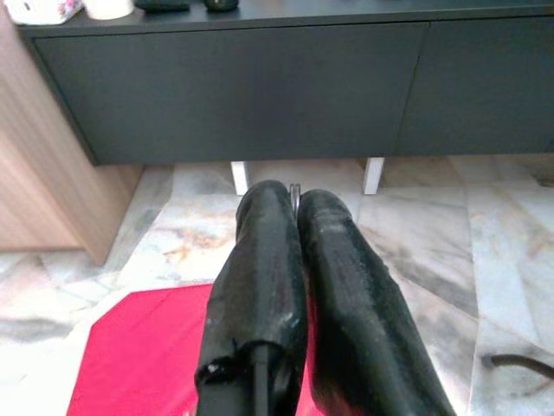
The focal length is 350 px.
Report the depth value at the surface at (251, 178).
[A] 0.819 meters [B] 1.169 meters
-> [B]
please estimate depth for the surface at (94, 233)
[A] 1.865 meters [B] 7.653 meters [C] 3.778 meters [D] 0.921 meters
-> [D]
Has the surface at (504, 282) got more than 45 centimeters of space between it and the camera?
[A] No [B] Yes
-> [B]
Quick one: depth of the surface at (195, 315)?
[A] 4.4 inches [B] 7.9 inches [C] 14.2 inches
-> [C]
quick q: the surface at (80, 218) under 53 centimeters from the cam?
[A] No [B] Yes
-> [A]
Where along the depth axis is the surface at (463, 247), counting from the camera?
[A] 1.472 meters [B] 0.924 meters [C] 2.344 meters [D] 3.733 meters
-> [B]
